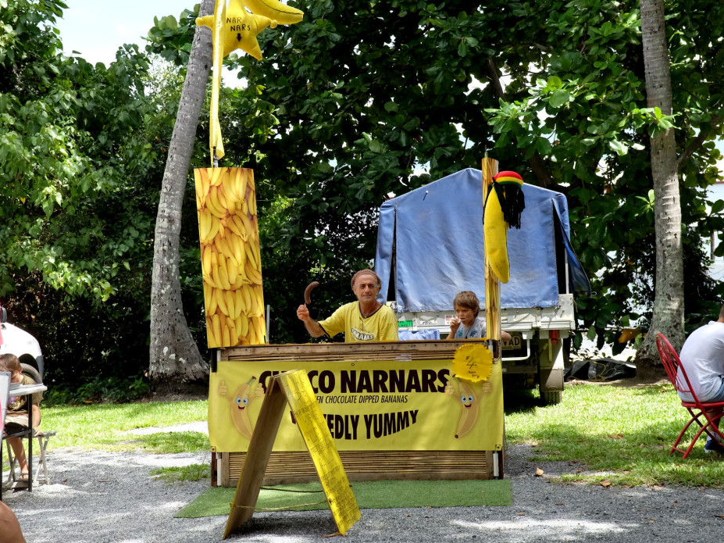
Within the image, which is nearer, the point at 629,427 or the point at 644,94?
the point at 629,427

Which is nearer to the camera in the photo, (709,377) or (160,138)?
(709,377)

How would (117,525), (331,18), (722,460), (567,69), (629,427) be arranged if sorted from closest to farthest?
(117,525) → (722,460) → (629,427) → (567,69) → (331,18)

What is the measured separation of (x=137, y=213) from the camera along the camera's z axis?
15.4 metres

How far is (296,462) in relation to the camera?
20.0 ft

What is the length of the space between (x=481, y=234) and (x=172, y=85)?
949 cm

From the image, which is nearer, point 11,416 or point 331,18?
point 11,416

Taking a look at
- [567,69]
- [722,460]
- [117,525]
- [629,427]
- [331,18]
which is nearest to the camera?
[117,525]

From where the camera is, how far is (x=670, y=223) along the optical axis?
1226 cm

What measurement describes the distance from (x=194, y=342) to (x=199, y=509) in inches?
331

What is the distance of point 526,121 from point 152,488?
805cm

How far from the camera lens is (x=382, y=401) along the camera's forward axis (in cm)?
611

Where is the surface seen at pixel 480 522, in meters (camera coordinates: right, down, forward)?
(0.72, 1.53, 4.91)

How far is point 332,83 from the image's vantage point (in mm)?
14931

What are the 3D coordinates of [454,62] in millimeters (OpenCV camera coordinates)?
(1553, -3485, 13414)

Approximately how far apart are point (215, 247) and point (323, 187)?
28.8 ft

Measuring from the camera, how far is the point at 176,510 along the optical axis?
5.56 m

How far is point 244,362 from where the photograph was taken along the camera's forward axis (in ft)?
20.2

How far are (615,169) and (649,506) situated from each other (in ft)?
32.7

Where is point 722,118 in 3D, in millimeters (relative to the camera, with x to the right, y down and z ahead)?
(6275, -2663, 14028)

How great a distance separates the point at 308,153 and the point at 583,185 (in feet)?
18.7

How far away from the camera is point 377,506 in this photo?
534 cm

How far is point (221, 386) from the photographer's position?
20.2 feet
